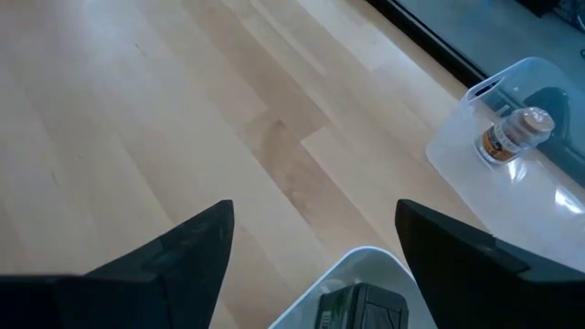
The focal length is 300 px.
A string stretched from the surface at x=108, y=157 to the surface at x=50, y=228 would measure 70mm.
Comparing the surface at x=44, y=144 with the surface at x=571, y=193, the nearer to the camera is the surface at x=44, y=144.
From the viewpoint of this photo, the surface at x=577, y=263 is 289mm away.
